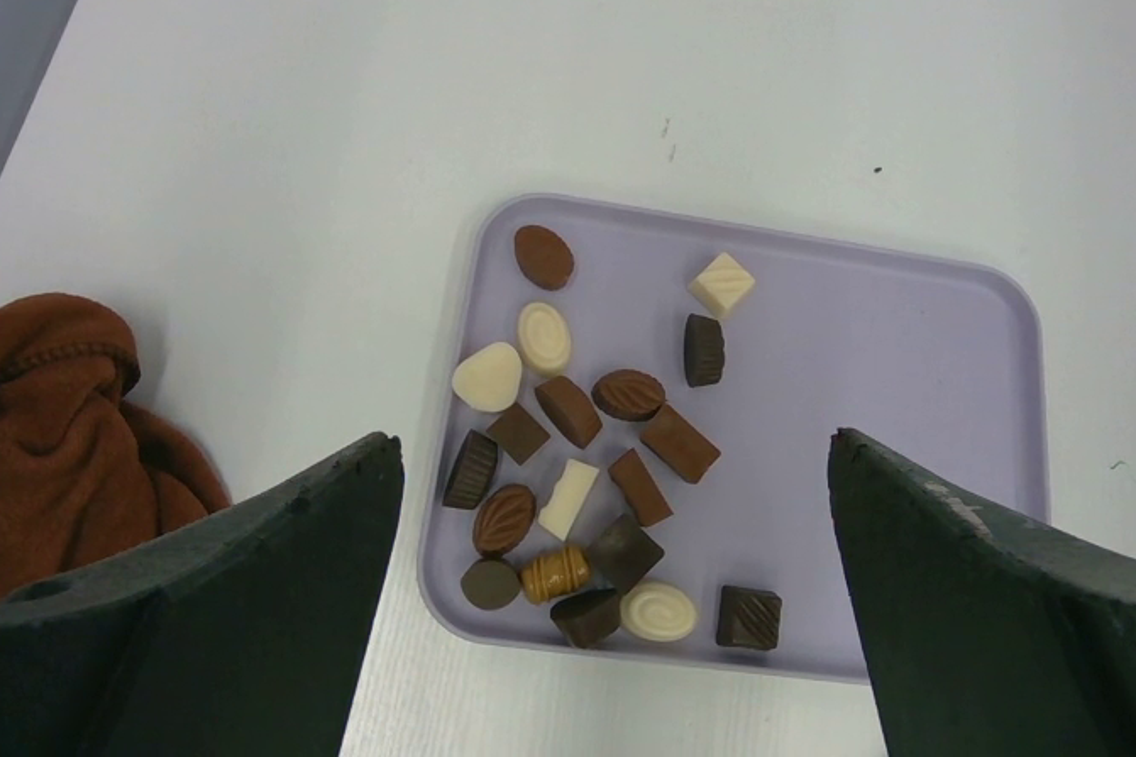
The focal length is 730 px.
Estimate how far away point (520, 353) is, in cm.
35.9
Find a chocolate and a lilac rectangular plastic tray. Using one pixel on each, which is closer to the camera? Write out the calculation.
Chocolate: at (672, 439), depth: about 34.7 cm
Lilac rectangular plastic tray: at (882, 341), depth: about 39.3 cm
Comparison: 34.7 < 39.3
Closer to the camera: chocolate
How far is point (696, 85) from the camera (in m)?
0.425
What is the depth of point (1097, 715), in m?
0.065
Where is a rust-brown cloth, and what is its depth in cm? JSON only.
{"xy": [49, 476], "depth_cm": 27.9}
